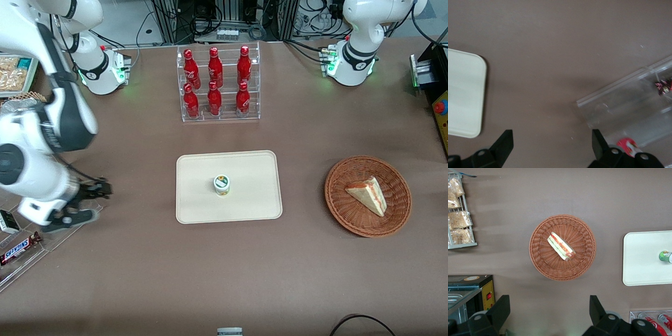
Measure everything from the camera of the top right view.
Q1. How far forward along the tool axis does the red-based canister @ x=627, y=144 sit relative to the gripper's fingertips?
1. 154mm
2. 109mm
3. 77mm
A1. 1. 154mm

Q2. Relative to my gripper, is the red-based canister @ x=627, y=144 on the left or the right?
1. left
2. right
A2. 2. right

